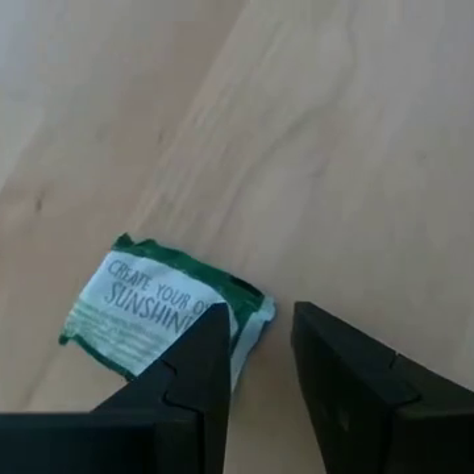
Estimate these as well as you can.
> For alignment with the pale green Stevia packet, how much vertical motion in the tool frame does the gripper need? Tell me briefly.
0.7 centimeters up in the tool frame.
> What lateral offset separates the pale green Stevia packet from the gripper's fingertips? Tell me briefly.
Probably 2.7 centimeters to the left.
